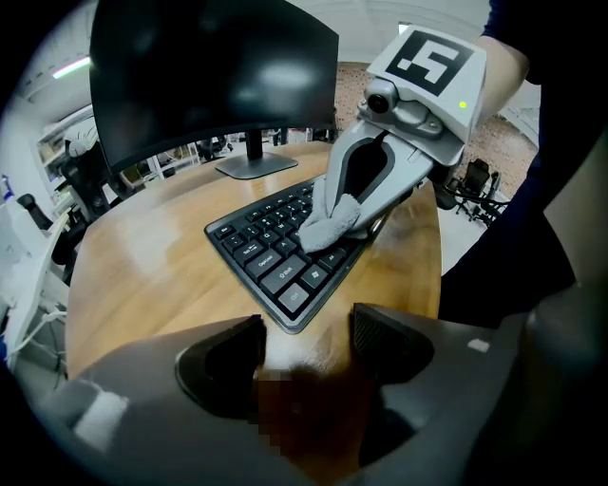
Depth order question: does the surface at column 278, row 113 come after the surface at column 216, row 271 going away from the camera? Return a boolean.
True
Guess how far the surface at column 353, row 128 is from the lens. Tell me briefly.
Approximately 4.7in.
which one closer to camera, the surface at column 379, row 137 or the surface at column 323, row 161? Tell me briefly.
The surface at column 379, row 137 is closer.
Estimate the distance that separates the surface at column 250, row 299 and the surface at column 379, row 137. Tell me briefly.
Best guess: 7.4in.
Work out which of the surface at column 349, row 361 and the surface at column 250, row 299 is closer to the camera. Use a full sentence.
The surface at column 349, row 361 is closer to the camera.
